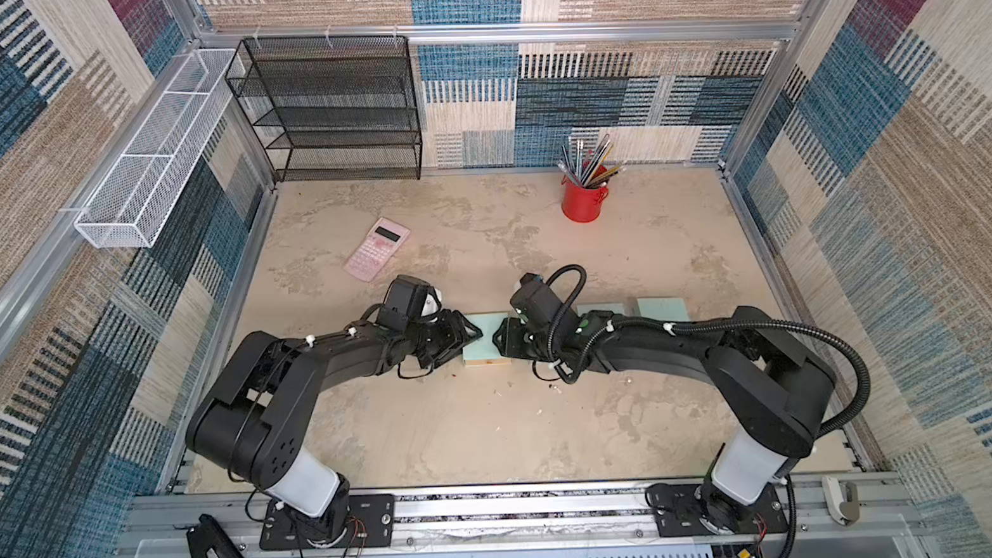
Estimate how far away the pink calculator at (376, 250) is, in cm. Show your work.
Real span ≈ 15.6 cm
Opposite edges: (356, 277), (397, 222)
Apparent span = √((397 - 356)² + (277 - 222)²) = 69 px
Focal length ≈ 480 px
Distance from the camera = focal length · real span / apparent span = 480 · 15.6 / 69 = 108.5 cm
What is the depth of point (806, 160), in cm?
98.0
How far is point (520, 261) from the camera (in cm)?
106.0
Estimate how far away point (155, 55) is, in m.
0.849
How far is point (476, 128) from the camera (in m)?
1.175
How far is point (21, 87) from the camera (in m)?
0.595
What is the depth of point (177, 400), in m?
0.890
